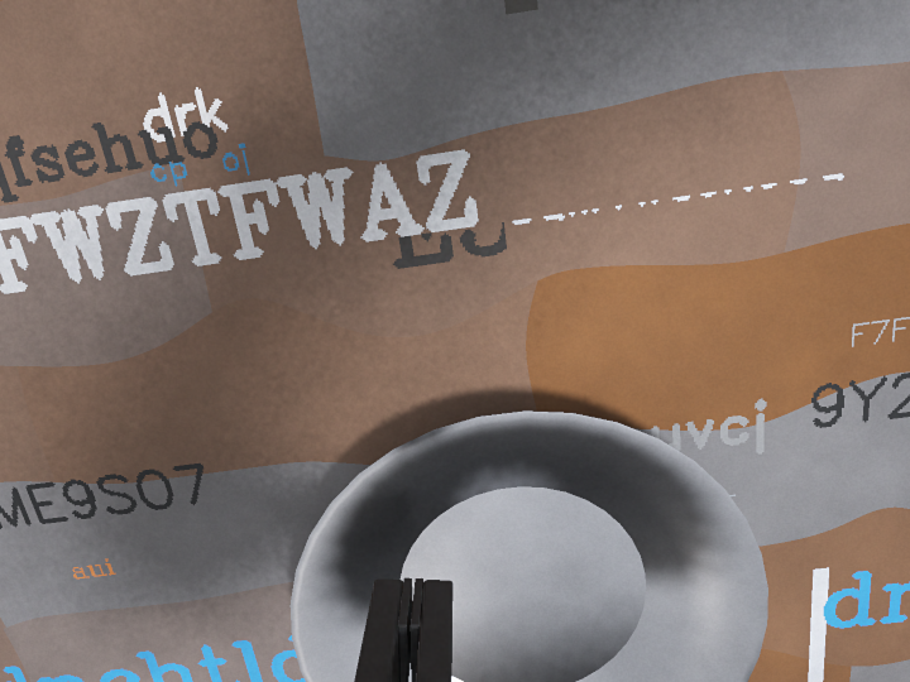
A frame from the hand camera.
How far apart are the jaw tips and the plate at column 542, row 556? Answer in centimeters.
7 cm.
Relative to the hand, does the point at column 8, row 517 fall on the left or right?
Left, as far as I can tell.
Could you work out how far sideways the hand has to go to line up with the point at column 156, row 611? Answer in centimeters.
I'd say 11 cm left.
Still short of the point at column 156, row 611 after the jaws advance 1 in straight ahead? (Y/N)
Y
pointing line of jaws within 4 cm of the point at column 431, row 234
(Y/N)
N
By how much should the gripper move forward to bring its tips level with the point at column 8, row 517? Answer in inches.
About 2 in, forward only.
